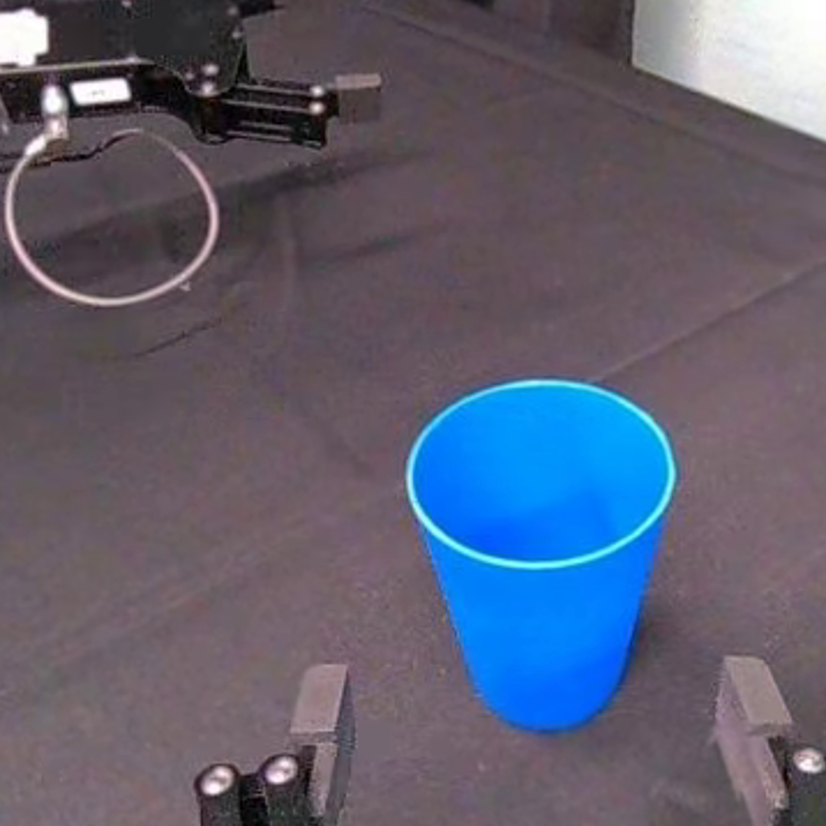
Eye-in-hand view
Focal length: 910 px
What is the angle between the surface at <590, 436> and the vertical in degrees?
6

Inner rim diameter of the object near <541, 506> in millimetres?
60

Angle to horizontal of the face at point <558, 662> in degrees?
83

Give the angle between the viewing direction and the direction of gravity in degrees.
50

